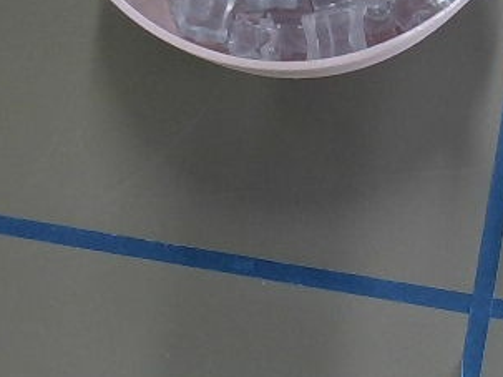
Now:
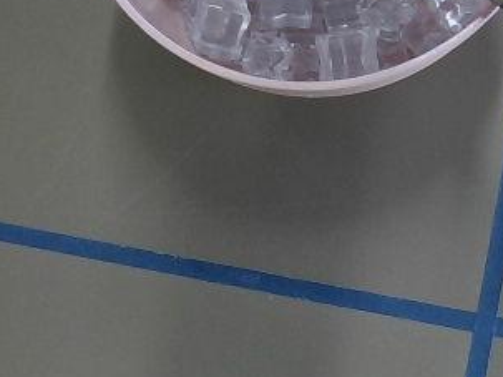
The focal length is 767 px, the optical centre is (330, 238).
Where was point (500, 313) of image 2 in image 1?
[497, 294]
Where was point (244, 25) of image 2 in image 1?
[230, 7]
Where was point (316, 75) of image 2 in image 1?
[303, 55]
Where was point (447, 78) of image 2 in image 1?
[438, 57]
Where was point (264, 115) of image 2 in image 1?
[254, 99]
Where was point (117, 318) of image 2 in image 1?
[109, 307]
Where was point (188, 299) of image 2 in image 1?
[181, 287]
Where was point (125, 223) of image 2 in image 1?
[116, 211]
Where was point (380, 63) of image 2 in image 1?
[368, 42]
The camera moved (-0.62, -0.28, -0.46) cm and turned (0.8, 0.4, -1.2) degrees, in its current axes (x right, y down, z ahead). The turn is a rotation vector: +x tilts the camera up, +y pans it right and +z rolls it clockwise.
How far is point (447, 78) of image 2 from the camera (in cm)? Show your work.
Same point in image 1: (438, 57)
Lens distortion: small
With the camera's turn undone = (438, 57) rotated by (-0.8, -0.4, 1.2) degrees = (436, 71)
Parallax in x = 436 − 447 = -11 px
Pixels from centre = 436 − 330 = 106 px
Depth = (focal length × move right − pixels from centre × move ahead) / parallax = (767 × (-0.62) − 106 × (-0.46)) / (-11) = (-475.54 − (-48.76)) / (-11) = -426.78 / (-11) = 38.8 cm
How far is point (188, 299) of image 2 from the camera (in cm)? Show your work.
Same point in image 1: (181, 287)
Lens distortion: small
With the camera's turn undone = (181, 287) rotated by (-0.8, -0.4, 1.2) degrees = (174, 295)
Parallax in x = 174 − 188 = -14 px
Pixels from centre = 174 − 330 = -156 px
Depth = (focal length × move right − pixels from centre × move ahead) / parallax = (767 × (-0.62) − (-156) × (-0.46)) / (-14) = (-475.54 − 71.76) / (-14) = -547.3 / (-14) = 39.1 cm
